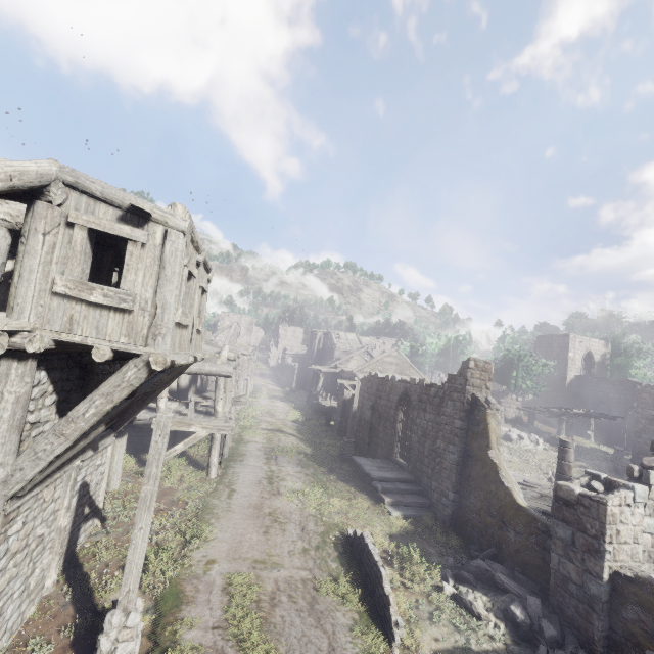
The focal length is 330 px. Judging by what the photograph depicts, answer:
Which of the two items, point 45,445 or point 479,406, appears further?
point 479,406

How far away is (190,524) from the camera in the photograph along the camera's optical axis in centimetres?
1023

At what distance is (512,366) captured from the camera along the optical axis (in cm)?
3341

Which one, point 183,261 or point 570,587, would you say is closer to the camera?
point 183,261

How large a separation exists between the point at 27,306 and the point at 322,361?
5175 centimetres

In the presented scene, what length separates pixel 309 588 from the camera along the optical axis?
8.60 metres

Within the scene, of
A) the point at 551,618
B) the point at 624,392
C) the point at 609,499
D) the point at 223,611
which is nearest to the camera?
the point at 223,611

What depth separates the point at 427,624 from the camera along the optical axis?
834 cm

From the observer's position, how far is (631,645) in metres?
7.34

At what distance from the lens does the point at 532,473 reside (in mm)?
20859

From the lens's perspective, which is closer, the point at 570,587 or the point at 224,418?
the point at 570,587

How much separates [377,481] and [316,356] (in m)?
44.0

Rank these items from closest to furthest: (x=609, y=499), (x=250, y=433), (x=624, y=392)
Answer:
1. (x=609, y=499)
2. (x=250, y=433)
3. (x=624, y=392)

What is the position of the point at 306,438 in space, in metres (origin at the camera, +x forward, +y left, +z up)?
(23.14, 1.48, -7.92)

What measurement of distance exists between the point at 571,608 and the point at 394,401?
38.4 ft

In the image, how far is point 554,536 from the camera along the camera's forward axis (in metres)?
9.02

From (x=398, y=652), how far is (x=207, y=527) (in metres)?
6.35

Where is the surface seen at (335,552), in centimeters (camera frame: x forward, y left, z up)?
(1034, -27, -713)

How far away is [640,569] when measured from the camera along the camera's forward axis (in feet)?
25.4

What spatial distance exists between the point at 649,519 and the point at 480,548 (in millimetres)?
5127

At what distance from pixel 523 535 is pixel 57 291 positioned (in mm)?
13879

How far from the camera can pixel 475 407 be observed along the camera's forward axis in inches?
523

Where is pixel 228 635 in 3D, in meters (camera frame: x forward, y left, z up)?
(6.94, 2.09, -6.54)
